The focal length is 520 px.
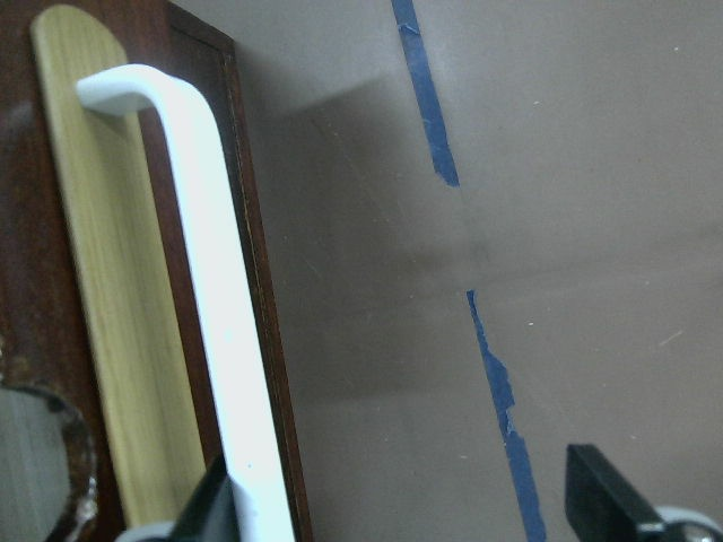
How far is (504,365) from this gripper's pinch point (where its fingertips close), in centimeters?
11.3

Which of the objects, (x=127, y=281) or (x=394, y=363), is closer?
(x=127, y=281)

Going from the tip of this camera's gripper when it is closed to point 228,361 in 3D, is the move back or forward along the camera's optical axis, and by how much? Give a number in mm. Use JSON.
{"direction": "back", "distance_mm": 38}

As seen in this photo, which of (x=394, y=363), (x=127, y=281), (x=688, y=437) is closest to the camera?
(x=127, y=281)

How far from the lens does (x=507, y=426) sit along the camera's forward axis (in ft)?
0.848

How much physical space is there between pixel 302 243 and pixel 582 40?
0.170 metres

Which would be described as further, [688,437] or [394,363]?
[394,363]

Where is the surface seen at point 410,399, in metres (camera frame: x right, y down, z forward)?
(0.022, 0.070, 0.276)

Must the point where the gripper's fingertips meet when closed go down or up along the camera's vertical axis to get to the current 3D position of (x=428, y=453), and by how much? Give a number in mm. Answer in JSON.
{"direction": "down", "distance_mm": 38}

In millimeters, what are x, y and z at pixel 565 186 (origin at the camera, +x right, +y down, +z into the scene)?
(90, -37, 239)

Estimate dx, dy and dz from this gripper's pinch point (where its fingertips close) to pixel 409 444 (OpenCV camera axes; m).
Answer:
(0.011, 0.034, 0.119)

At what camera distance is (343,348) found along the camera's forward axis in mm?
288

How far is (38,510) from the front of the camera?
136 millimetres

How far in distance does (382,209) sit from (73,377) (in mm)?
172

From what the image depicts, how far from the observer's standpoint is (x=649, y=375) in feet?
0.764

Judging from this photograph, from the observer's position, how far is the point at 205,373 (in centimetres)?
17.0

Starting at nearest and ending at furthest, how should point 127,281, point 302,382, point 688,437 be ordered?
point 127,281
point 688,437
point 302,382

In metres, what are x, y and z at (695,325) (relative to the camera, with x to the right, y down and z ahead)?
(0.141, 0.025, 0.224)

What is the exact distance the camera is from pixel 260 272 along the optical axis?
0.294 metres

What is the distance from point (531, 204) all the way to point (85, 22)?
0.190 m

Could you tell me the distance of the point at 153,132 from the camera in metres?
0.166

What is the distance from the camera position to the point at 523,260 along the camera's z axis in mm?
249

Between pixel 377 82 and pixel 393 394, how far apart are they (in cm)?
16.4

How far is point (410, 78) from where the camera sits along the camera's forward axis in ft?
0.859

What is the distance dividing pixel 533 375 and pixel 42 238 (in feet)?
0.689

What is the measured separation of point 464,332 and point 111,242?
172mm

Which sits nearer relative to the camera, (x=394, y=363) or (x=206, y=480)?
(x=206, y=480)
